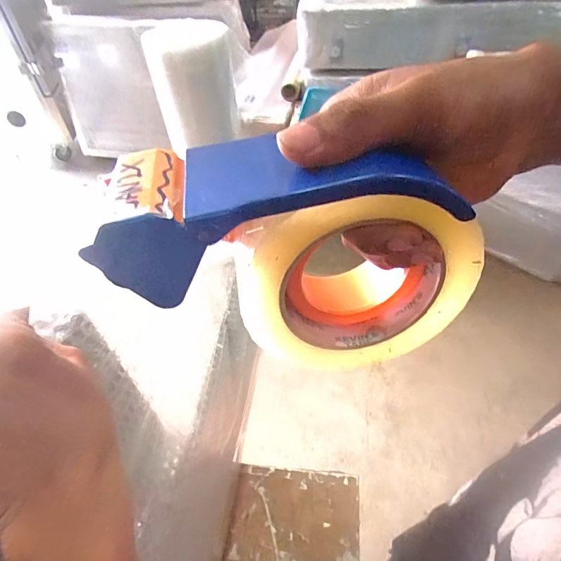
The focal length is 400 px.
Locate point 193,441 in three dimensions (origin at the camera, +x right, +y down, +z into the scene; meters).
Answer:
(-0.089, 0.165, 0.406)

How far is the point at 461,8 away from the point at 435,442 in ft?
6.162

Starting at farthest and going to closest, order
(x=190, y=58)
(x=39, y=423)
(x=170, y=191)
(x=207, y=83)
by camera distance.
(x=207, y=83) → (x=190, y=58) → (x=39, y=423) → (x=170, y=191)

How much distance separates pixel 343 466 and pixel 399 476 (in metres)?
0.194

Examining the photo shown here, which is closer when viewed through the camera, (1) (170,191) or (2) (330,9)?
(1) (170,191)

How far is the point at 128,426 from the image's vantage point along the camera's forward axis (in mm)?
341

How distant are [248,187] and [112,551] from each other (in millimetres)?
182

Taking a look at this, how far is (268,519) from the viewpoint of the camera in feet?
2.005

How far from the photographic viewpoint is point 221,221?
5.54 inches

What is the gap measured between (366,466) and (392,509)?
0.488 feet

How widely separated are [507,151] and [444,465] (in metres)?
1.479

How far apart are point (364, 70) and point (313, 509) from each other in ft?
7.649

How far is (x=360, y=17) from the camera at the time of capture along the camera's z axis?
188.1cm

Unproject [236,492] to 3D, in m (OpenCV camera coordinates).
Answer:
(-0.071, 0.342, 0.638)

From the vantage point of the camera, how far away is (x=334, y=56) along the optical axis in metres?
2.163

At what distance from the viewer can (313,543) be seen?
1.929 ft

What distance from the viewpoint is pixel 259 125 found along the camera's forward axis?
2.129 m

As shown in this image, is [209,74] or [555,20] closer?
[209,74]

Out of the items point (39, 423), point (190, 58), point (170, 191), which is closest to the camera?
point (170, 191)

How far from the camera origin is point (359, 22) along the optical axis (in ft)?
6.315

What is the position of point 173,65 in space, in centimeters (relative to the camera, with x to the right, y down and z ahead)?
(-40.4, -80.7, 149.2)

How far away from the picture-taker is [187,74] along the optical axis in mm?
1528

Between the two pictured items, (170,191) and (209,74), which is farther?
(209,74)
